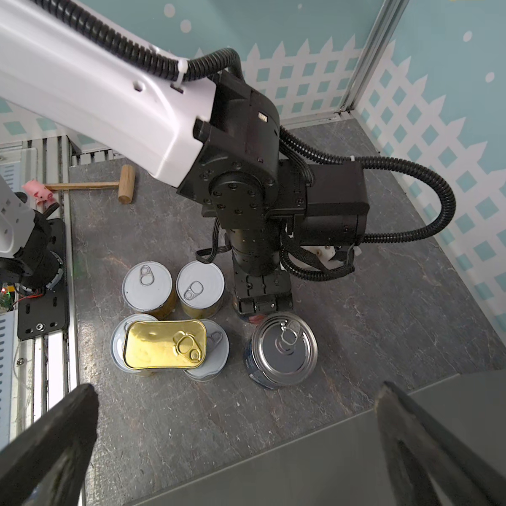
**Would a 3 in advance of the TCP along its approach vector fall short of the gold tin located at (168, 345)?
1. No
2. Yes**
2. Yes

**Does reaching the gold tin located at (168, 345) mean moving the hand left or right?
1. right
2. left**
2. left

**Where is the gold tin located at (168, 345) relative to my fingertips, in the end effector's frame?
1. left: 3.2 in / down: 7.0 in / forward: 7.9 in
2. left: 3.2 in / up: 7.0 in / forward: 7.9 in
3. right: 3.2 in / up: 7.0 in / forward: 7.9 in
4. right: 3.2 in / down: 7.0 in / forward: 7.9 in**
1. left: 3.2 in / down: 7.0 in / forward: 7.9 in

